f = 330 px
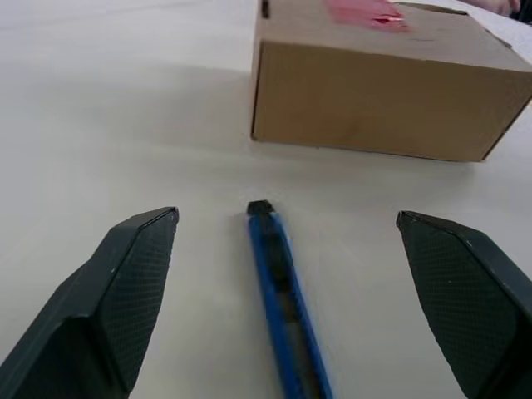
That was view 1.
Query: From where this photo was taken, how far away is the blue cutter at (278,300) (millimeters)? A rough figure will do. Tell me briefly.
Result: 120 mm.
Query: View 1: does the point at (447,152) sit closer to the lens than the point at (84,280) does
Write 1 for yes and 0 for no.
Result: 0
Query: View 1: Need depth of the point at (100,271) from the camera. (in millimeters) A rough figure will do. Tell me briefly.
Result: Somewhere near 62 mm.
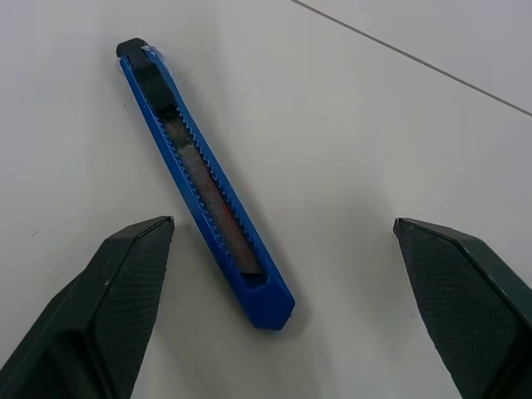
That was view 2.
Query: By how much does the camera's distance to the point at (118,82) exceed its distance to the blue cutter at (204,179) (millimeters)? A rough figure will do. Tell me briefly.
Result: Approximately 23 mm.
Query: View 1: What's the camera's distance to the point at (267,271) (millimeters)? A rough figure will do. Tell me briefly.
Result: 127 mm from the camera.
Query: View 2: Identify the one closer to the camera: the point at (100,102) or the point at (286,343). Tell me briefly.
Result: The point at (286,343), I think.
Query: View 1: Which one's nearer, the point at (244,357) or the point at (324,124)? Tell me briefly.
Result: Closer: the point at (244,357)
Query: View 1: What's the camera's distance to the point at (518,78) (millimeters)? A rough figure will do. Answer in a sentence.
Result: It's roughly 156 mm from the lens.
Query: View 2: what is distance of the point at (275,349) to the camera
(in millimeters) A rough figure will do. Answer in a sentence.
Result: I'd say 90 mm.
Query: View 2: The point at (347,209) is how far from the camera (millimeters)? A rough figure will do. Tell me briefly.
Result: Somewhere near 107 mm.
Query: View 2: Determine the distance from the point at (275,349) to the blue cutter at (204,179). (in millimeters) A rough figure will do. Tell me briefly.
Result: Just about 55 mm.
